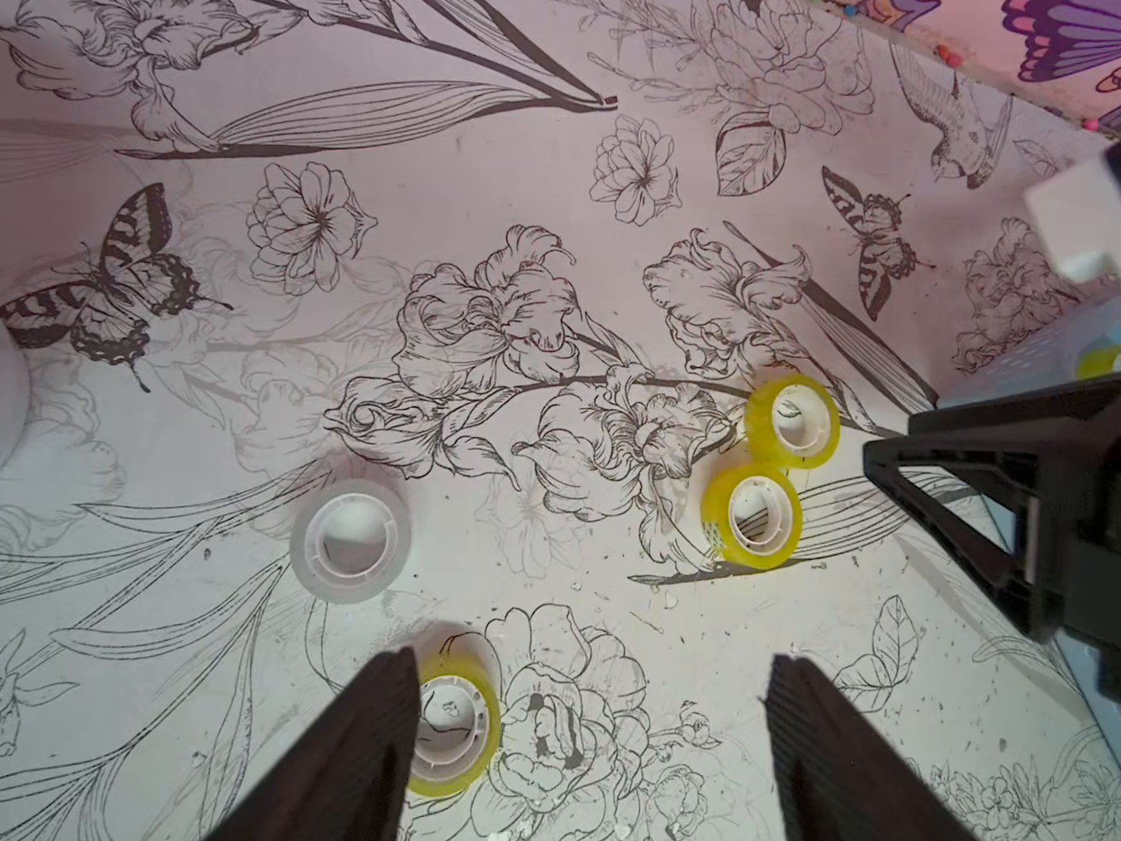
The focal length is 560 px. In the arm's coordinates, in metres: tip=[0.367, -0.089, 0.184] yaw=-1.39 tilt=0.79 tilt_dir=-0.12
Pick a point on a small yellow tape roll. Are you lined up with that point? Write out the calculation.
Small yellow tape roll: at (798, 442)
Spot straight below the gripper: (490, 595)
Offset right in the picture ≈ 0.162 m
Offset up in the picture ≈ 0.069 m
Picture right, in the arm's axes = (cos(yaw), sin(yaw)) = (cos(-1.39), sin(-1.39)) = (0.180, -0.984)
Picture up, in the arm's axes = (-sin(yaw), cos(yaw)) = (0.984, 0.180)
Move = offset right · picture right + offset up · picture up = 0.162 · (0.180, -0.984) + 0.069 · (0.984, 0.180) = (0.097, -0.147) m
New position = tip + move = (0.367, -0.089) + (0.097, -0.147) = (0.464, -0.236) m
Distance to move = √(0.097² + (-0.147)²) = 0.176 m
Lined up (within 0.02 m)? 0.176 ≥ 0.02, so no
